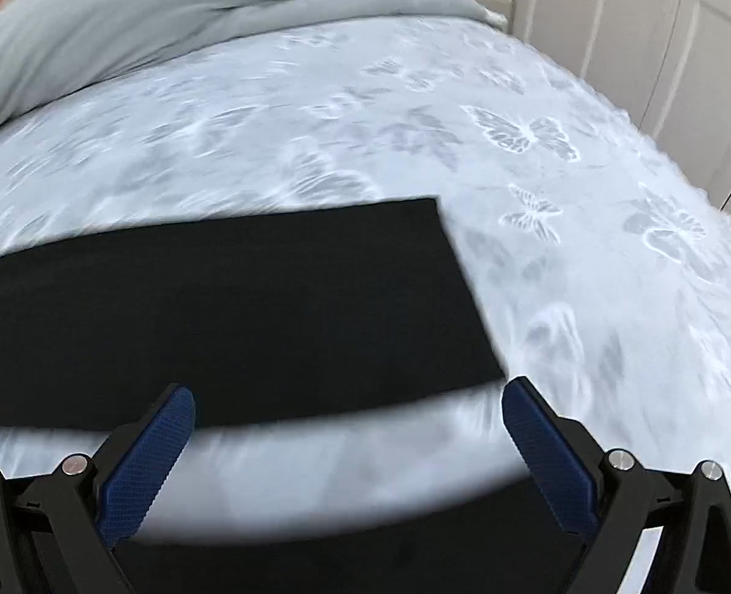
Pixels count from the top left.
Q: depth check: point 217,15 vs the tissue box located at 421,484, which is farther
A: This image doesn't seem to have a tissue box in it.
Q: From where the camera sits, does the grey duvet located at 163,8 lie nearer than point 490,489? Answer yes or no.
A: No.
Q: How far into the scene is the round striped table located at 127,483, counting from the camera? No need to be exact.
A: I can't see the round striped table here.
